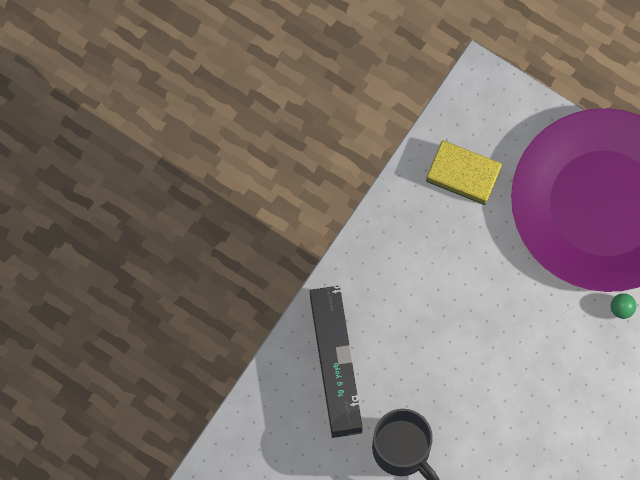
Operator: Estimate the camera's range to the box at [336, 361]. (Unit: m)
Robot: 3.22 m
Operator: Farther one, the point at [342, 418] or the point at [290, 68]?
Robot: the point at [290, 68]
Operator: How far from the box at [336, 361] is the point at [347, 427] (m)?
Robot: 0.09 m
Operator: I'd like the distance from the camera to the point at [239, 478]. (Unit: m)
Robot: 3.23 m
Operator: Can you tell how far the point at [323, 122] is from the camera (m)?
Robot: 4.05 m
